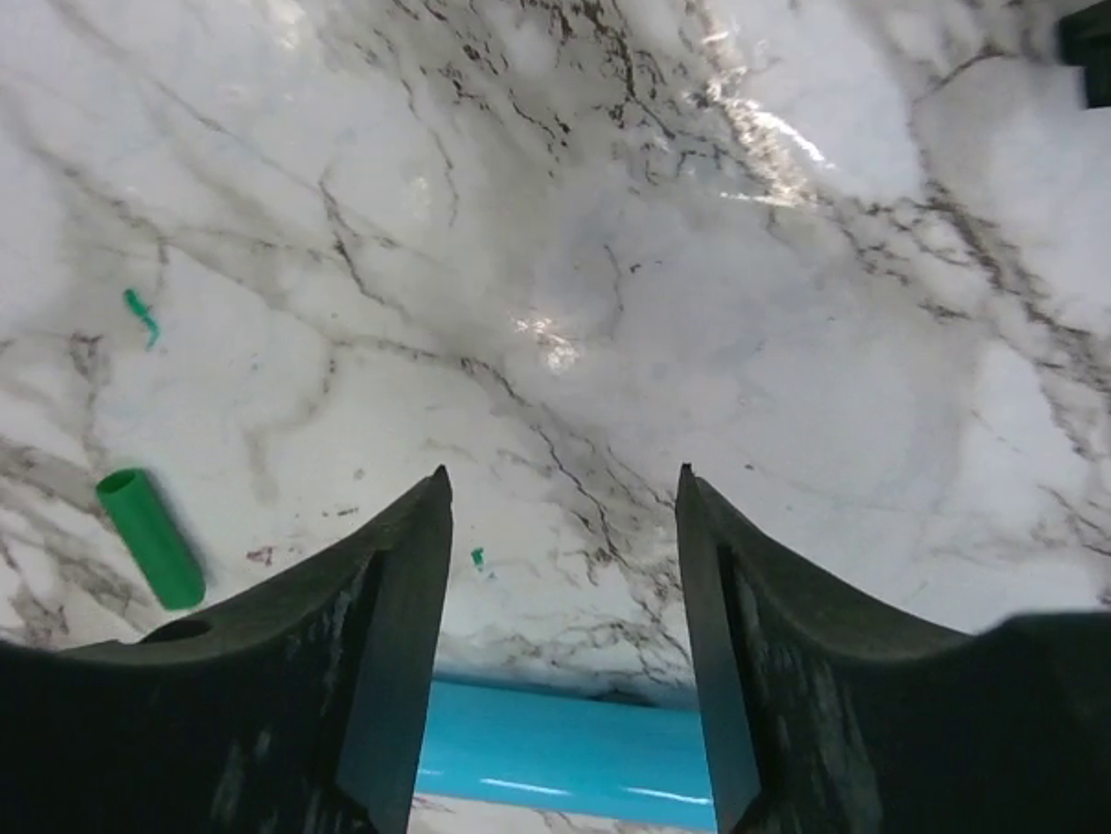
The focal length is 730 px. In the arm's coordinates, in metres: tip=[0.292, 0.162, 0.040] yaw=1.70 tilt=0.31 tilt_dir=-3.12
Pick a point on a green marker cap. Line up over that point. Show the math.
Green marker cap: at (129, 494)
Where the gripper would land: (563, 404)
Error right in the image ≈ -0.109 m
Error up in the image ≈ -0.019 m
Image right, in the arm's axes = (cos(yaw), sin(yaw)) = (cos(1.70), sin(1.70)) = (-0.129, 0.992)
Image up, in the arm's axes = (-sin(yaw), cos(yaw)) = (-0.992, -0.129)
Move = error right · image right + error up · image up = -0.109 · (-0.129, 0.992) + (-0.019) · (-0.992, -0.129) = (0.033, -0.106) m
New position = tip + move = (0.292, 0.162) + (0.033, -0.106) = (0.325, 0.056) m
Distance to move = √(0.033² + (-0.106)²) = 0.111 m
Lined up before the move (within 0.02 m)? 0.111 ≥ 0.02, so no
